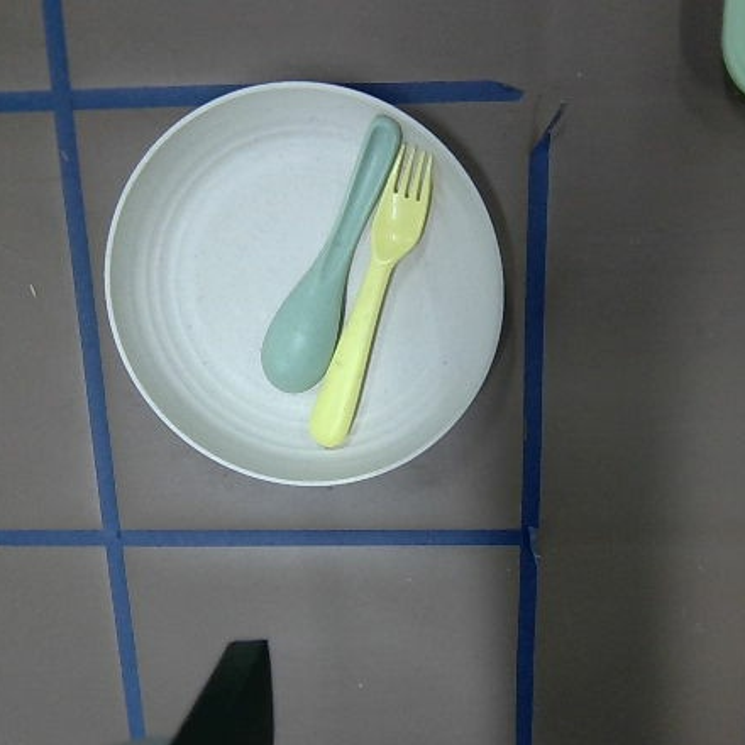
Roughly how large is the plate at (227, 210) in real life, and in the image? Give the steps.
True size ≈ 20.6 cm
Edge pixels: (303, 83), (303, 485)
Apparent size = 485 - 83 = 402 px
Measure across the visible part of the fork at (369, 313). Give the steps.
True size ≈ 16.2 cm
Edge pixels: (328, 445), (421, 150)
Apparent size = √((421 - 328)² + (445 - 150)²) = 309 px
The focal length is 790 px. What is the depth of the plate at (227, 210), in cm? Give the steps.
Depth = focal length · true size / apparent size = 790 · 20.6 / 402 = 40.5 cm
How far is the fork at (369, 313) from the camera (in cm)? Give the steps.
Depth = focal length · true size / apparent size = 790 · 16.2 / 309 = 41.4 cm
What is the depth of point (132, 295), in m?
0.410
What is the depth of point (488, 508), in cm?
45.3
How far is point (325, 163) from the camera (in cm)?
40.4
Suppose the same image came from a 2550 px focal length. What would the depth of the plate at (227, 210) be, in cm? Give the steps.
Depth = focal length · true size / apparent size = 2550 · 20.6 / 402 = 130.7 cm
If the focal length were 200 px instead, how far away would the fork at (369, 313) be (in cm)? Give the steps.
Depth = focal length · true size / apparent size = 200 · 16.2 / 309 = 10.5 cm
